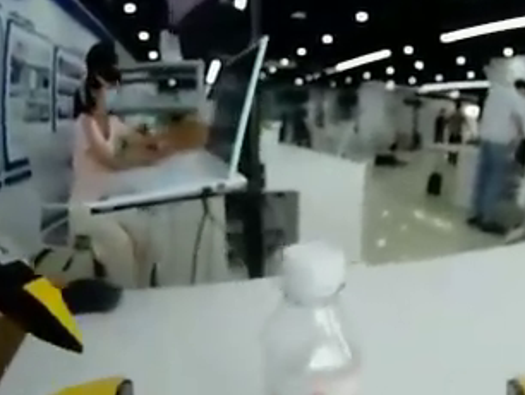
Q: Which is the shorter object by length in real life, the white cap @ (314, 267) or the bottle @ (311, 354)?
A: The white cap
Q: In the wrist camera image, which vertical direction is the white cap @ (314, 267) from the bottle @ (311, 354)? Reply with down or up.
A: Up
